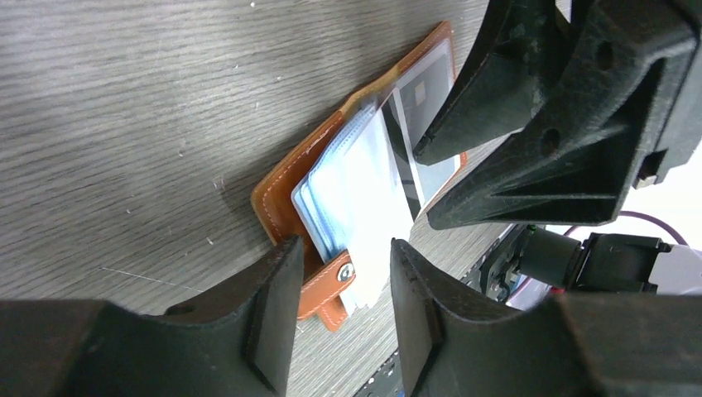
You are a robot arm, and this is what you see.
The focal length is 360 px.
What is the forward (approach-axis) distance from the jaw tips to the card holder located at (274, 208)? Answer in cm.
0.7 centimetres.
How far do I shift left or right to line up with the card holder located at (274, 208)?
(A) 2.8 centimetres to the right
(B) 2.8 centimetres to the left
(B)
